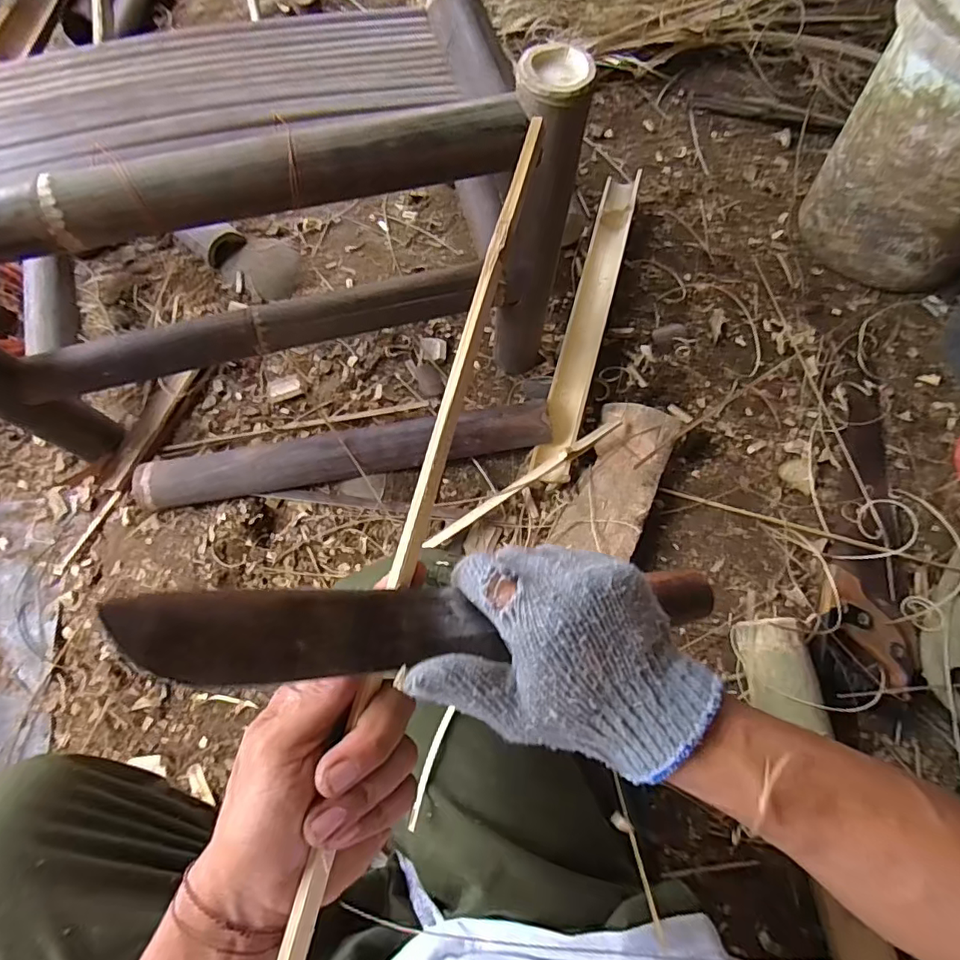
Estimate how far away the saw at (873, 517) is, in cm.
71.7
